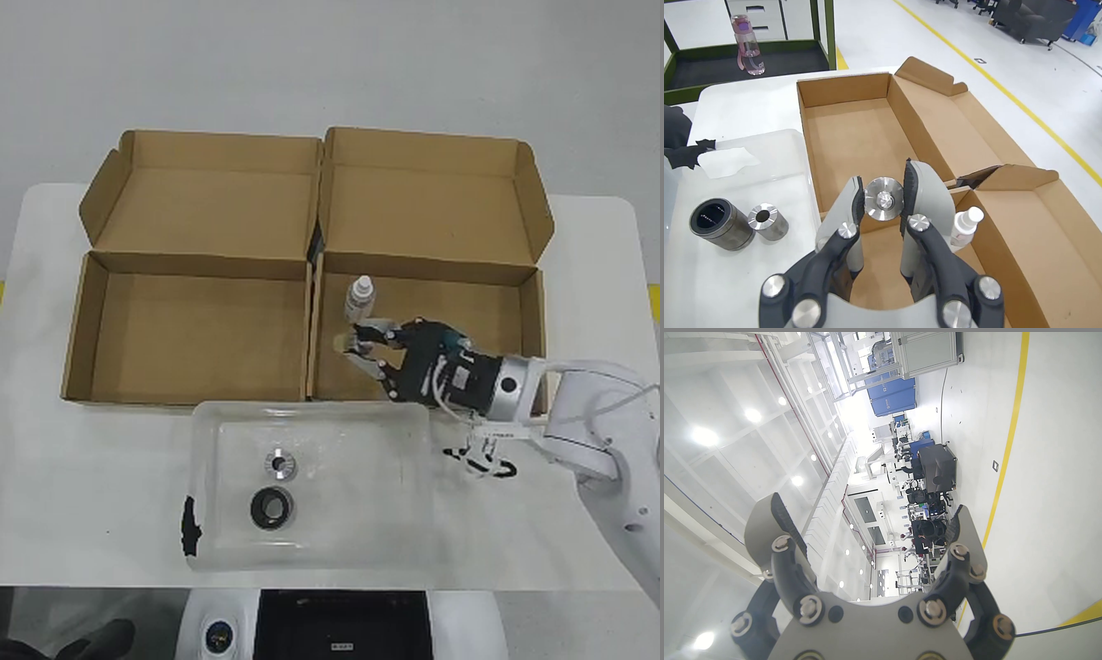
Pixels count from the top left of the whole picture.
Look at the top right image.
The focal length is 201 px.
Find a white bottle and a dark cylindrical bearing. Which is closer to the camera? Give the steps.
White bottle: at (965, 226), depth ≈ 20.9 cm
Dark cylindrical bearing: at (719, 224), depth ≈ 23.8 cm
Compare the depths: 20.9 < 23.8
Answer: white bottle
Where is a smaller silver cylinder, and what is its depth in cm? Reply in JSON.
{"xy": [767, 221], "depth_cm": 26.6}
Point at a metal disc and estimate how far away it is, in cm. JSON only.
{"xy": [884, 203], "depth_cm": 12.2}
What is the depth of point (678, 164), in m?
0.262
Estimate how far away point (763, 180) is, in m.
0.350
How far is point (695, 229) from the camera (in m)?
0.230
